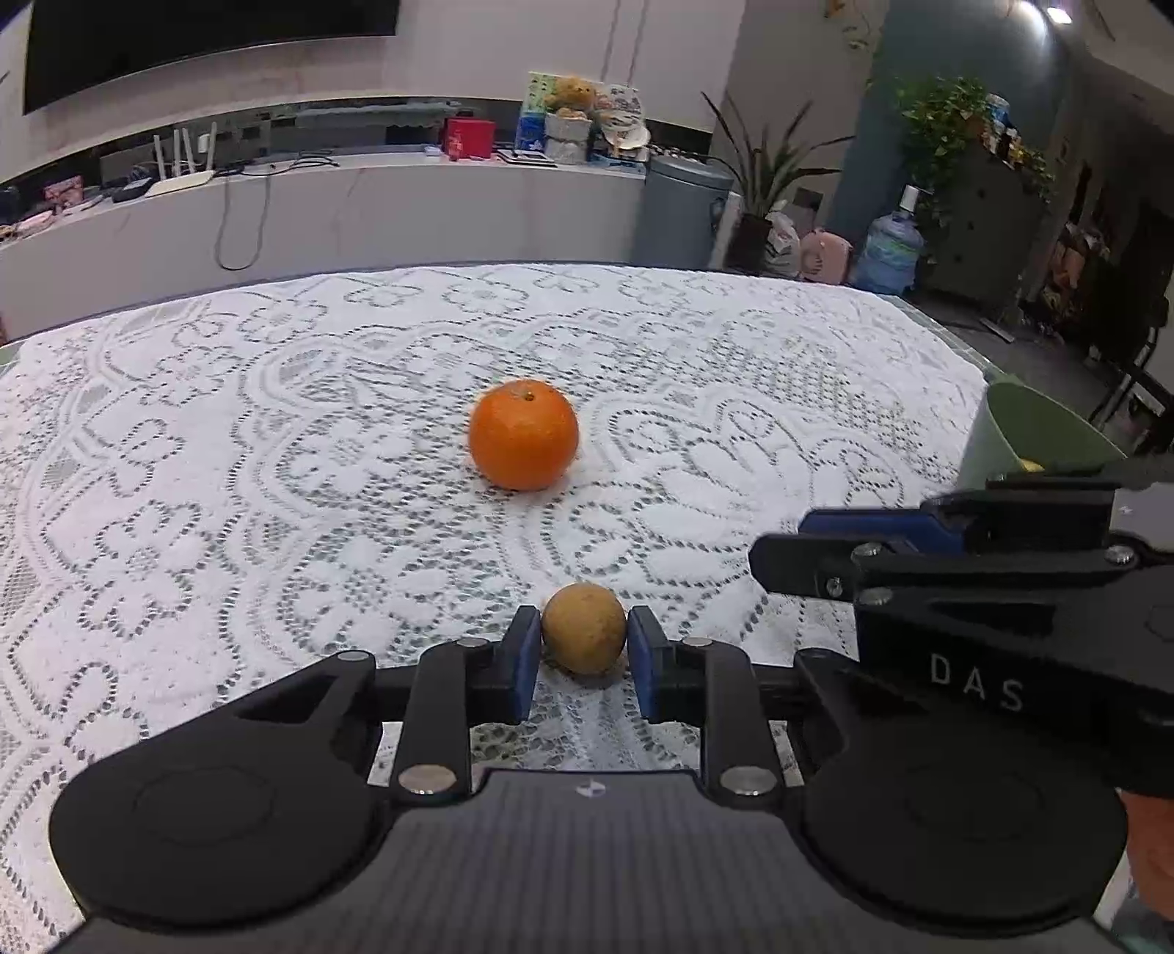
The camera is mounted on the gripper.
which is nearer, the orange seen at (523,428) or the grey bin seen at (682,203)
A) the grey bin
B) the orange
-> B
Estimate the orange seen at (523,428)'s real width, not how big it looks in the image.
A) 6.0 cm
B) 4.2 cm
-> B
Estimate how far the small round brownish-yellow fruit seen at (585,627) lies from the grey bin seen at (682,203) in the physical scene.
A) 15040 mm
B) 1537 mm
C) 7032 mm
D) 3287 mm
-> B
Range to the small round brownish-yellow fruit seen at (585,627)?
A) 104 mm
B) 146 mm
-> B
